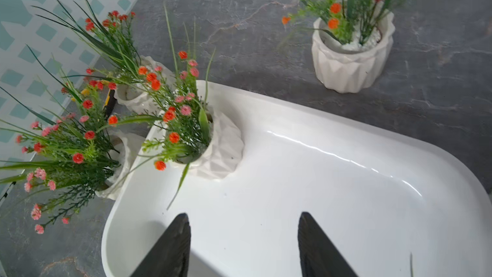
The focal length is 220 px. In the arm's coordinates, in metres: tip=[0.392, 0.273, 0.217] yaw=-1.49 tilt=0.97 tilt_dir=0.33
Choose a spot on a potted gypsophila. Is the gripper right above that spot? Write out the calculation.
Potted gypsophila: pixel (353, 26)
Spot straight below the gripper: (301, 227)
Error right in the image ~ 0.086 m
Error up in the image ~ 0.183 m
Image right, in the arm's axes = (cos(yaw), sin(yaw)) = (cos(-1.49), sin(-1.49)) = (0.081, -0.997)
Image up, in the arm's axes = (-sin(yaw), cos(yaw)) = (0.997, 0.081)
Move = error right * image right + error up * image up = 0.086 * (0.081, -0.997) + 0.183 * (0.997, 0.081) = (0.189, -0.071) m
New position = tip + move = (0.392, 0.273) + (0.189, -0.071) = (0.581, 0.202) m
Distance to move = sqrt(0.189**2 + (-0.071)**2) = 0.202 m
Lined up (within 0.02 m)? 0.202 >= 0.02, so no
